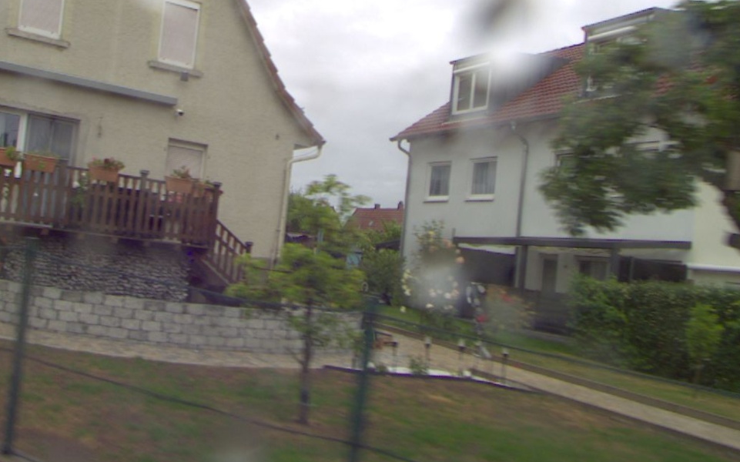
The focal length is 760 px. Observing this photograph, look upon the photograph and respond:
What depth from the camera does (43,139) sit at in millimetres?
13471

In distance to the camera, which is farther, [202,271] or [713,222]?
[713,222]

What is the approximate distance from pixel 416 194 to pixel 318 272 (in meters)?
20.3

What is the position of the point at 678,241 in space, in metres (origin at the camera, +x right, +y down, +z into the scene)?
(6.84, 0.21, 18.62)

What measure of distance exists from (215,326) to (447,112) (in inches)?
729

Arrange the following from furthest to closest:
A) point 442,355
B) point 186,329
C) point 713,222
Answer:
point 713,222 > point 442,355 > point 186,329

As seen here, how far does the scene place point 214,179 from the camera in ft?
50.2

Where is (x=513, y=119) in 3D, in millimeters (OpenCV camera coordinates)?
(3907, -3029, 22333)

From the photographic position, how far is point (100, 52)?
13.8m

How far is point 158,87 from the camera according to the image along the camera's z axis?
47.8 ft

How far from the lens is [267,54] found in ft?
51.6

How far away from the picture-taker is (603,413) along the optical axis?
30.8 ft

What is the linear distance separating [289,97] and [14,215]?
241 inches

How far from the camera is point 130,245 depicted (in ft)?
39.0

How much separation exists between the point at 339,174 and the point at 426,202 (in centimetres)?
1945

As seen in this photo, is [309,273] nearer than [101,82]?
Yes

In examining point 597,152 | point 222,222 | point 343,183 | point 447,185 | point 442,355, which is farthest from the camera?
point 447,185

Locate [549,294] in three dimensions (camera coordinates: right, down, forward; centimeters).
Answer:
(399, 138, 1829)

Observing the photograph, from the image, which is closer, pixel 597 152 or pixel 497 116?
pixel 597 152

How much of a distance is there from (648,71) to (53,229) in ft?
28.4

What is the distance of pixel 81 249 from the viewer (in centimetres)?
1144

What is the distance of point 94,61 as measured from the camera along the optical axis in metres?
13.8

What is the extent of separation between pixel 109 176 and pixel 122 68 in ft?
12.1
